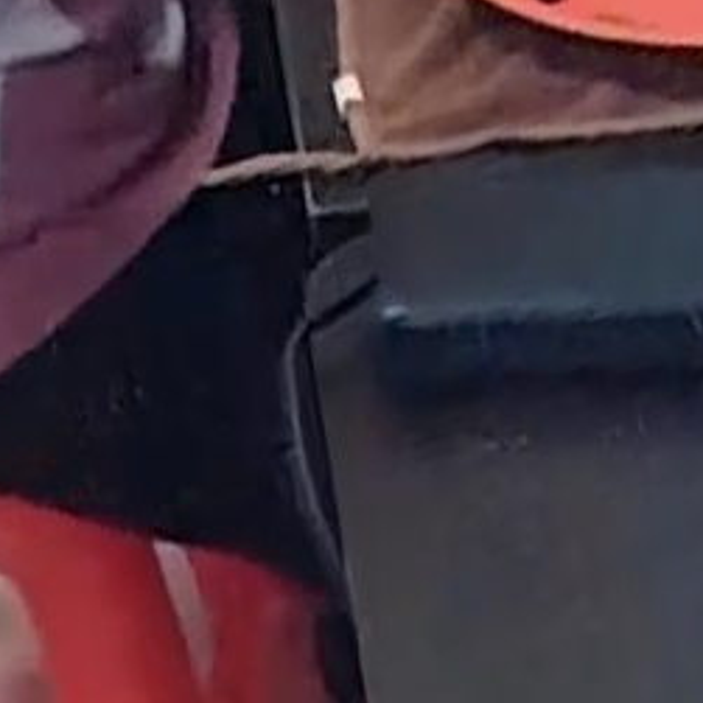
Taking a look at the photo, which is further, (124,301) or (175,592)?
(175,592)

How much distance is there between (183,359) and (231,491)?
3.68 inches

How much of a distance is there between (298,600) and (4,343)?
0.723ft

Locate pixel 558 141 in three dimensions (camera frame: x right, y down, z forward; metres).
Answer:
(0.068, -0.068, 0.596)

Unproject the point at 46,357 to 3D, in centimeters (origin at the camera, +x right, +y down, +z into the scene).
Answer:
(-14.6, 0.3, 89.8)

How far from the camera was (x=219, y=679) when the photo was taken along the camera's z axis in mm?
1040

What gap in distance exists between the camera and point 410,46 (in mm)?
663

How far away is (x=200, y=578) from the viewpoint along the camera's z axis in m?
0.994

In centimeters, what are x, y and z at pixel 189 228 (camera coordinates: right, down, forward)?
(-7.4, -5.6, 85.5)

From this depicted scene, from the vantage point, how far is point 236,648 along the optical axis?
1.030 metres

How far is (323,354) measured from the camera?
1.641ft

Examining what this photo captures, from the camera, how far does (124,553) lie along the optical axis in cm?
98.0

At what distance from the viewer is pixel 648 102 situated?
0.596m

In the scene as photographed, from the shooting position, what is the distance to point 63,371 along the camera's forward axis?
2.951 ft

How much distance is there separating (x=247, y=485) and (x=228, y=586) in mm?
85

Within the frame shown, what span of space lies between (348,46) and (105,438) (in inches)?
12.83

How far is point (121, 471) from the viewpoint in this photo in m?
0.937

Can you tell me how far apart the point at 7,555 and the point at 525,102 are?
497mm

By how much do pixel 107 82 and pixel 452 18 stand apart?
12.26 inches
